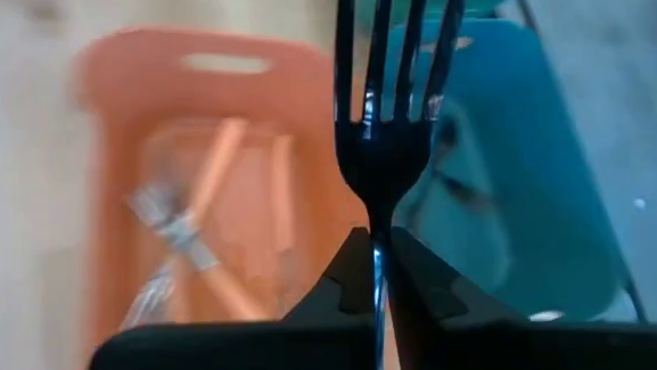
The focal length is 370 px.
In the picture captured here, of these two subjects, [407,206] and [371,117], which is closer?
[371,117]

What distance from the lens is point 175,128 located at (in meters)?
0.328

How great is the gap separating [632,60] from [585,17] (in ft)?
1.189

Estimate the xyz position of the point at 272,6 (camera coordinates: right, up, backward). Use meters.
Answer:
(-0.061, 0.196, -0.406)

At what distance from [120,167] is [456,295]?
273 millimetres

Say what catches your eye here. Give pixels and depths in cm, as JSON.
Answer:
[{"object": "glossy black plastic fork", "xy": [382, 155], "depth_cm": 10.0}]

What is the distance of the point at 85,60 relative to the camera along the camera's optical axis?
229 millimetres

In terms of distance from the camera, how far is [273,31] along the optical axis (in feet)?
1.312

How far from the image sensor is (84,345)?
28.6cm

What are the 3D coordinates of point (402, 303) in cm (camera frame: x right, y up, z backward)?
(1.6, -2.6, -8.0)

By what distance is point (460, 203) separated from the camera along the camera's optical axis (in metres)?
0.414

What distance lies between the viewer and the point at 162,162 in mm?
326

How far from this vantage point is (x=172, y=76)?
264 mm

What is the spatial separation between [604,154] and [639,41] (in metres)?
0.831

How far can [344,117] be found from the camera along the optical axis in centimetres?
9.9

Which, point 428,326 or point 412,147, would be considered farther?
point 412,147

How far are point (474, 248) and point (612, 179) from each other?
1.777 m

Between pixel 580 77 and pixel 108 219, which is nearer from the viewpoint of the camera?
pixel 108 219
